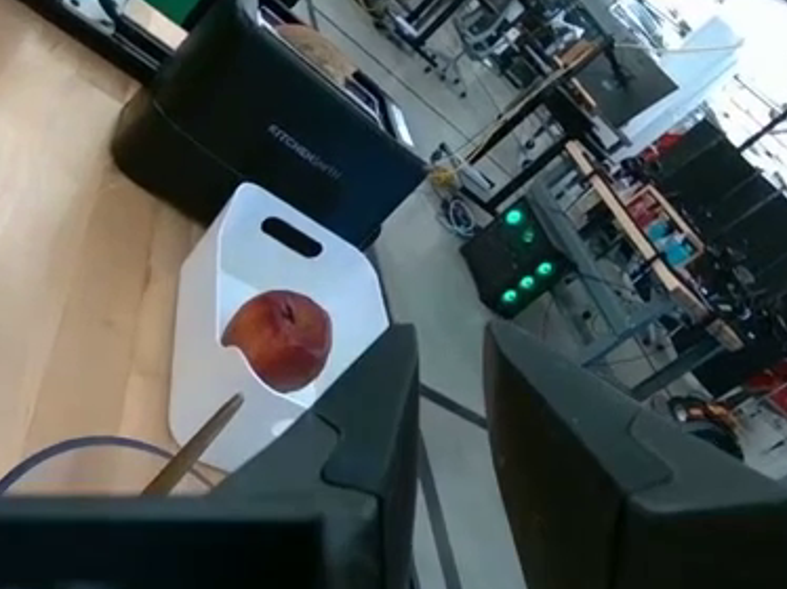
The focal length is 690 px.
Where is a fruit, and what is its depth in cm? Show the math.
Position in the image: (278, 331)
Opposite edges: (247, 303), (320, 369)
Apparent size = sqrt((320 - 247)**2 + (369 - 303)**2) = 98 px
True size ~ 6.4 cm
Distance = focal length * true size / apparent size = 690 * 6.4 / 98 = 45.1 cm
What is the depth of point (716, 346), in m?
2.952
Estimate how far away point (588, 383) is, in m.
0.081
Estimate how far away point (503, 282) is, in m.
3.252
